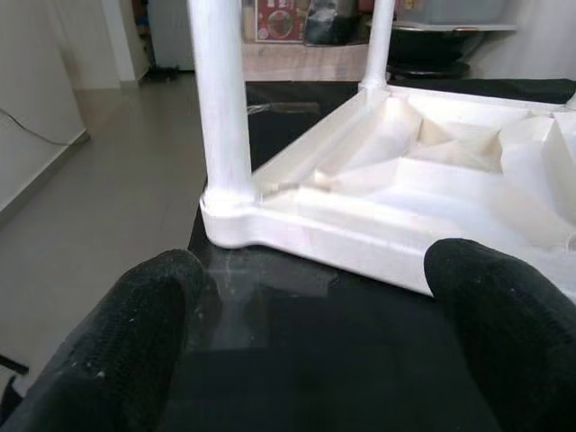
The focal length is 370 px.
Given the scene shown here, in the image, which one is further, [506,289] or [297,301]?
[297,301]

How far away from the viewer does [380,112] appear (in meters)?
0.529

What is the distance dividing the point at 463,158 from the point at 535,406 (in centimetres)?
37.3

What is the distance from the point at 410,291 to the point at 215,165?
16.8 cm

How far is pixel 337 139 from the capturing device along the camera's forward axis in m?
0.430

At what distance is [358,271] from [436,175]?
148mm

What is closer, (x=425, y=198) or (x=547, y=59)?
(x=425, y=198)

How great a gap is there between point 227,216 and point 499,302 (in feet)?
0.733

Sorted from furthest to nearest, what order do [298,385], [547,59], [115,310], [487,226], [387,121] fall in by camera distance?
[547,59], [387,121], [487,226], [298,385], [115,310]

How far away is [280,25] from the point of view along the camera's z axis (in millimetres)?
1201

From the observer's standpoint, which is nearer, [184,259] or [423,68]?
[184,259]

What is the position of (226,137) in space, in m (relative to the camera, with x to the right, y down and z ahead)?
(-0.045, -0.054, 0.250)

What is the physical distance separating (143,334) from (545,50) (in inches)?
44.19

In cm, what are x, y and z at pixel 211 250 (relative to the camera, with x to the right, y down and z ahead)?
(-6.6, 2.9, 29.8)

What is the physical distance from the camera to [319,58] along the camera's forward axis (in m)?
1.225

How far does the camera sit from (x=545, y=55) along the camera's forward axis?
0.880m

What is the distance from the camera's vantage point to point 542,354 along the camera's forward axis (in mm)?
61

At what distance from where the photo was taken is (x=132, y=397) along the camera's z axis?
0.200 feet

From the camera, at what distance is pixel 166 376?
0.237 feet

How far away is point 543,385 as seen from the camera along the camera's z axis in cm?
6.0

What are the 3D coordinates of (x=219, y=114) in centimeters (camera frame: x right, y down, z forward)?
(-4.8, -6.7, 24.2)

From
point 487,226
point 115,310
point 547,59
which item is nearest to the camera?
point 115,310

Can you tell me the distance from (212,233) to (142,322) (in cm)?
21.8
